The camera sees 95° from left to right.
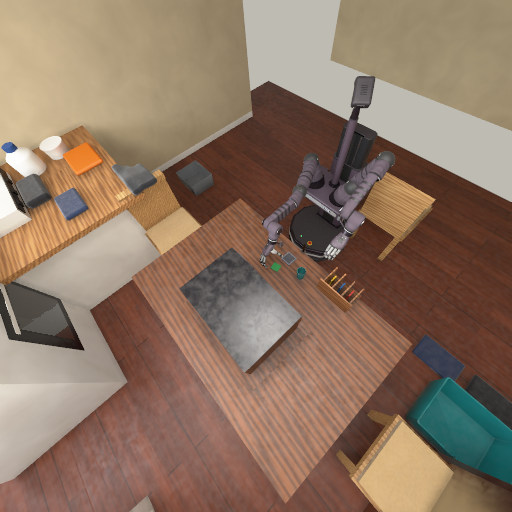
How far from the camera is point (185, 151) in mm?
3378

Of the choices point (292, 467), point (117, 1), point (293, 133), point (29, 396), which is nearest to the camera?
point (292, 467)

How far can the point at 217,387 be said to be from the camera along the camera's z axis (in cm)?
135.2

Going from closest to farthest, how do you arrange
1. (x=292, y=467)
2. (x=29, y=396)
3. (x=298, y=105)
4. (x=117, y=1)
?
1. (x=292, y=467)
2. (x=29, y=396)
3. (x=117, y=1)
4. (x=298, y=105)

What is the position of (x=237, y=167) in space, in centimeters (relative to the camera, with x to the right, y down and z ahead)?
(-25.8, -123.6, 326.0)

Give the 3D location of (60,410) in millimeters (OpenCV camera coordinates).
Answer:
(-1371, 1084, 1637)

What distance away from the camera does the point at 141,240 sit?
2294 millimetres

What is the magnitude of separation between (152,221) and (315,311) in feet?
5.472

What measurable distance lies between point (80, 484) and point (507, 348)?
3.617 metres

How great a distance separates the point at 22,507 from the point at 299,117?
16.781 feet

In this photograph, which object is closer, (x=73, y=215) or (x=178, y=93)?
(x=73, y=215)

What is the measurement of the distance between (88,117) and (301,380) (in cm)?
307.7

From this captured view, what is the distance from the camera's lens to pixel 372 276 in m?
2.377

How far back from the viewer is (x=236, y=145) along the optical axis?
3.480 metres

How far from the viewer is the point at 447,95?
347.4cm

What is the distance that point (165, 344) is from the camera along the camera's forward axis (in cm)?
221.4

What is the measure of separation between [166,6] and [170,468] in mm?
4042

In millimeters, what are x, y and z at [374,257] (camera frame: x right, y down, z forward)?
(1256, 16, 2473)

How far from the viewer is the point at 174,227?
2202mm

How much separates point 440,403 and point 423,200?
1.590m

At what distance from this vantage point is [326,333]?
144.6 cm

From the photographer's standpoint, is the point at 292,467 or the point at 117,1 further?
the point at 117,1

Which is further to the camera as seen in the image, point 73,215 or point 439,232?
point 439,232
